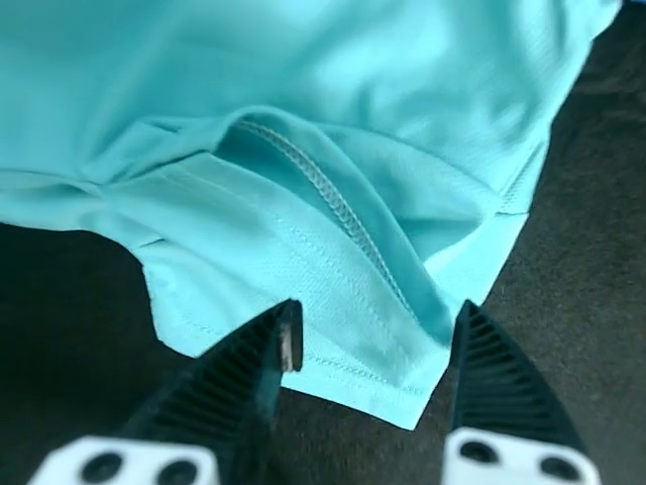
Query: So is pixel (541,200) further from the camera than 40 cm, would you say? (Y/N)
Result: N.
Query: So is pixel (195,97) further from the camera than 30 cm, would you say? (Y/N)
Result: N.
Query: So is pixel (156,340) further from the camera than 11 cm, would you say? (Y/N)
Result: Y.
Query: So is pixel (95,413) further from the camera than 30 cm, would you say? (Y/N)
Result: N.
